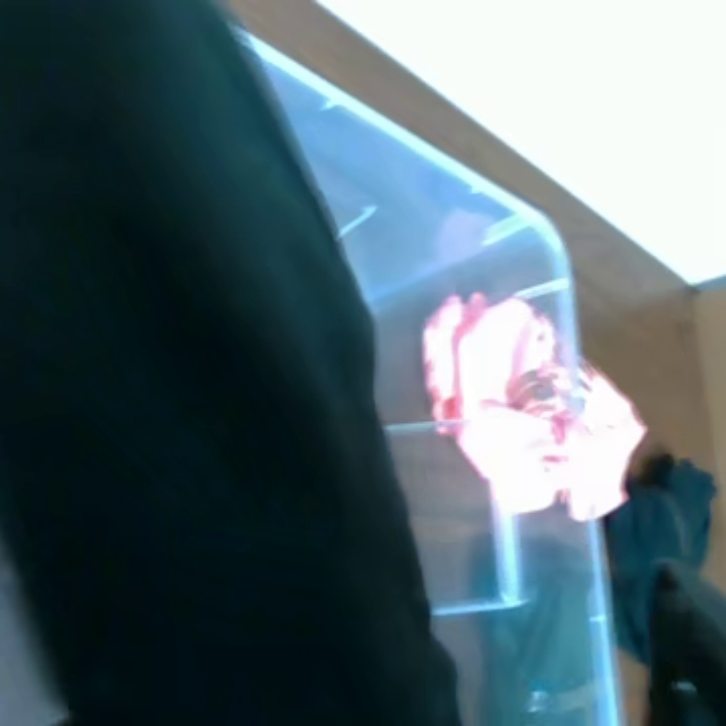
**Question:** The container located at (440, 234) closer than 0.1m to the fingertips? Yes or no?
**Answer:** No.

